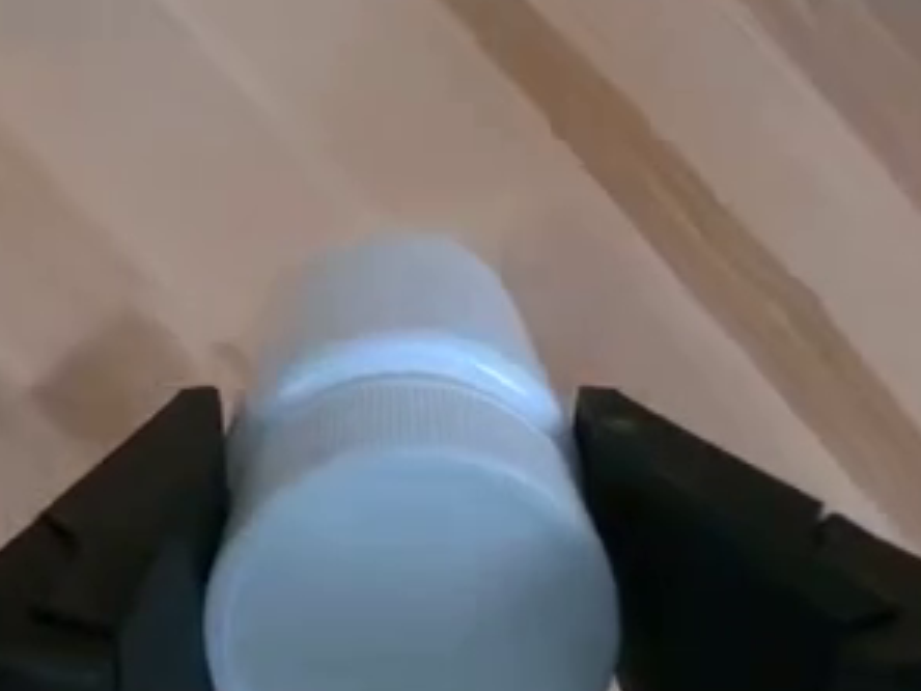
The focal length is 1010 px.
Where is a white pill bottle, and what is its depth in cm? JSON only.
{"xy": [409, 599], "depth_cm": 8.2}
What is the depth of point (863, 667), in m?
0.059
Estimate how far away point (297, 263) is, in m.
0.224
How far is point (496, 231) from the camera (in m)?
0.216
